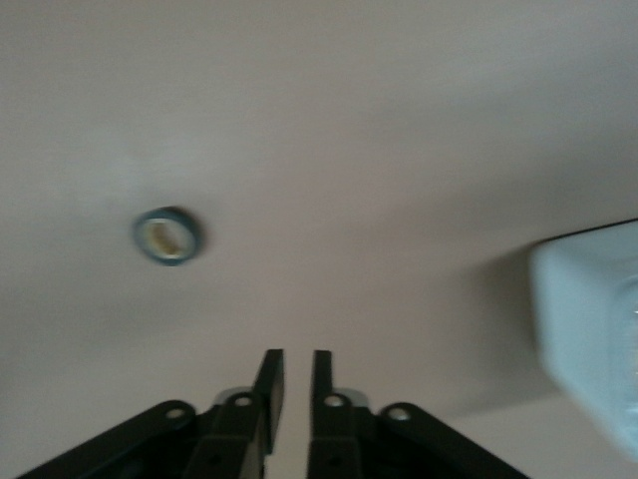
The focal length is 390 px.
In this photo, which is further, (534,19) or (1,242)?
(1,242)

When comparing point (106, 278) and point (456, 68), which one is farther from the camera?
point (106, 278)

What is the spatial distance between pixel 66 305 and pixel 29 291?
1.44 inches

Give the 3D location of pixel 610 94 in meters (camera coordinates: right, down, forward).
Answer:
(0.243, -0.126, 0.323)

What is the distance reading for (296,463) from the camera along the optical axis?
0.42m

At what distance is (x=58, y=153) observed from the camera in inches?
13.26

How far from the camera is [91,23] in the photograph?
1.021 ft

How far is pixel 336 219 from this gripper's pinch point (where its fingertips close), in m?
0.21

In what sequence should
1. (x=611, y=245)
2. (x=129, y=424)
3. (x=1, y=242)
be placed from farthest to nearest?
(x=1, y=242), (x=611, y=245), (x=129, y=424)

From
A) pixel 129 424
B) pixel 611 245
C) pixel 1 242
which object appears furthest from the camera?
pixel 1 242

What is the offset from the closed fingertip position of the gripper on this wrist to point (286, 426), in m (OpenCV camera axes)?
(-0.027, 0.132, 0.244)

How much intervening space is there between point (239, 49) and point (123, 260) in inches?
8.57

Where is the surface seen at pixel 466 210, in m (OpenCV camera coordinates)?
(0.130, -0.030, 0.348)

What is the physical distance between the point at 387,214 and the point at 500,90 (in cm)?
14.0

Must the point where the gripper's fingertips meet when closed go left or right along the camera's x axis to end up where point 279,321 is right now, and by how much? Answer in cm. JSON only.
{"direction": "left", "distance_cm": 3.1}

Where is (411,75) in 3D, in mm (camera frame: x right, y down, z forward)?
(74, -140, 320)

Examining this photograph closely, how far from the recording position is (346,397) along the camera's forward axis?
12.1cm

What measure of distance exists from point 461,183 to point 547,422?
27.7 centimetres

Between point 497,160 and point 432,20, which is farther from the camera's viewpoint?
point 497,160

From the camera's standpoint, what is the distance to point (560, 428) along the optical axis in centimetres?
40.7

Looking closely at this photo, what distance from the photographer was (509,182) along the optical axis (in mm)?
342

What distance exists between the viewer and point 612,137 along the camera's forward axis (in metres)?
0.33

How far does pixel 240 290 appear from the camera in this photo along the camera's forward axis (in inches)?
14.53

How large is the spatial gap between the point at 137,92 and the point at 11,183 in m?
0.14

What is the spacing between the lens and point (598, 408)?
0.30m

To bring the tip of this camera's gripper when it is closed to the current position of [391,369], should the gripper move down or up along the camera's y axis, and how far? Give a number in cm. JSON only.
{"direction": "down", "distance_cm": 6.5}

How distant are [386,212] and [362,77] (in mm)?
116
